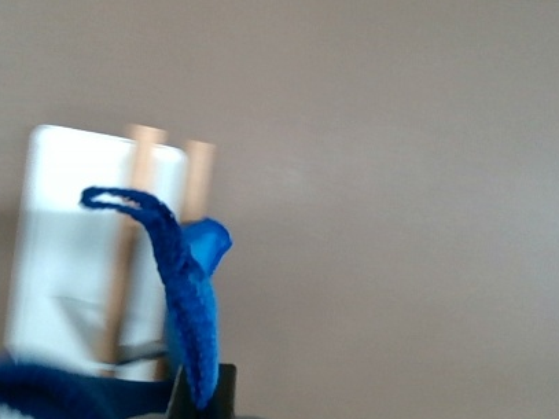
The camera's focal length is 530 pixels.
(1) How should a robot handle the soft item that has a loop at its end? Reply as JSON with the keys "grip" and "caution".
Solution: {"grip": "pinch a fold of the fabric firmly between the fingers", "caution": "it is floppy, so lift it slowly and keep the loop from snagging"}
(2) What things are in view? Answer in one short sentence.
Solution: There is a fuzzy blue cloth with a loop, a white panel with rounded corners, two light wooden strips and part of a dark gripper against a plain greyish-brown surface.
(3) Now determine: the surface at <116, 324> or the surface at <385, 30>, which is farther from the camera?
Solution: the surface at <385, 30>
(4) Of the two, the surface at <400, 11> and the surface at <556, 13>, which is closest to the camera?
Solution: the surface at <400, 11>
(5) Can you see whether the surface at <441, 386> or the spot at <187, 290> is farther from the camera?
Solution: the surface at <441, 386>
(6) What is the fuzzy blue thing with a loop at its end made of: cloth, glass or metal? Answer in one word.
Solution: Cloth
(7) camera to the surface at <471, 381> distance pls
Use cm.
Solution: 61.4 cm
